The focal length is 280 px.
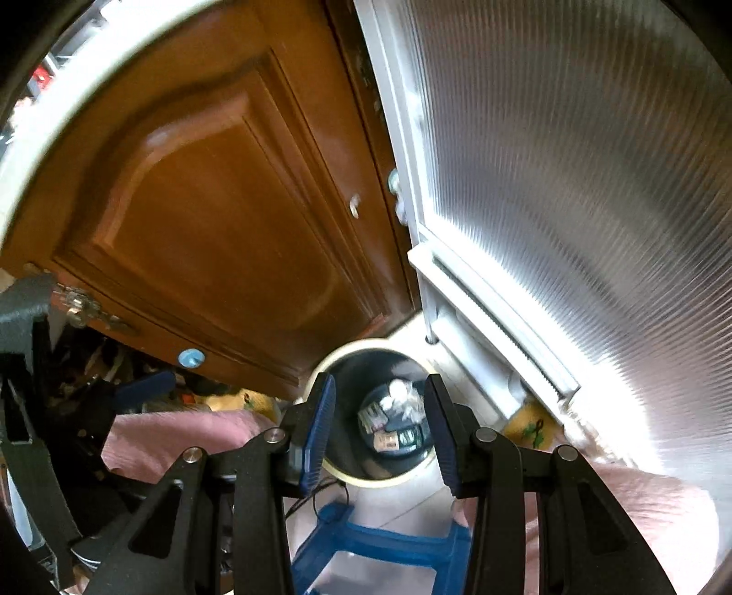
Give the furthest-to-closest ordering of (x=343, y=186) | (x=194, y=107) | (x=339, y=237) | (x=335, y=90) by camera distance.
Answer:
(x=339, y=237) > (x=343, y=186) > (x=335, y=90) > (x=194, y=107)

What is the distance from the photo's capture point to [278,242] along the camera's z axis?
0.30 metres

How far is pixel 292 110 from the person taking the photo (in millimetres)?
189

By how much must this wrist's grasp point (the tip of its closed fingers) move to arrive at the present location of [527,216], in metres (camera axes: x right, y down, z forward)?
(0.100, -0.101, 0.033)

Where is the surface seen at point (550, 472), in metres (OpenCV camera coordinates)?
(0.049, 0.045, 0.059)

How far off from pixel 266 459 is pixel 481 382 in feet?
1.64

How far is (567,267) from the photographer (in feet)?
0.51

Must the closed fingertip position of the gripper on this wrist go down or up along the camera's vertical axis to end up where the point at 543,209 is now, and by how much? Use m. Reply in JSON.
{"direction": "up", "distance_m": 0.100}

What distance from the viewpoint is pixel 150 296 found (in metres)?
0.23

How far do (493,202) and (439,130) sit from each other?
0.07 m

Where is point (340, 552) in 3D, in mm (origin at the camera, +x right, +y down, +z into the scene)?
(-65, 430, 365)

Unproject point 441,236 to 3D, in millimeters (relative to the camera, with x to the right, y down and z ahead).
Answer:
(65, -76, 273)

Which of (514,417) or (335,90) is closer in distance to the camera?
(335,90)

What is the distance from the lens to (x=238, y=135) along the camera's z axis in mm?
180

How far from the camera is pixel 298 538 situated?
53.1 centimetres

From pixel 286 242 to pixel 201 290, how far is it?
11.4 cm

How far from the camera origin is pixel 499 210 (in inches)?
7.33

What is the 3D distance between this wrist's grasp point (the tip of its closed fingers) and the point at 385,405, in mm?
522

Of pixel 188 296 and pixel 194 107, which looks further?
pixel 188 296

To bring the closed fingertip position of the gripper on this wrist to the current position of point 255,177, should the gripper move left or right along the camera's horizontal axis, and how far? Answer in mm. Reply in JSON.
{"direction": "left", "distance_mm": 113}

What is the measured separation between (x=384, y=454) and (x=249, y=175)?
59.0 centimetres

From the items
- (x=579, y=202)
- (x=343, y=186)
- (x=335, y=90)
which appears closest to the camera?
(x=579, y=202)

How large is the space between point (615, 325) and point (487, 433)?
0.474ft

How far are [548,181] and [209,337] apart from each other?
401 millimetres

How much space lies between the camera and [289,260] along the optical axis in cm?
33.1

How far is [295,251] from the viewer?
1.073ft
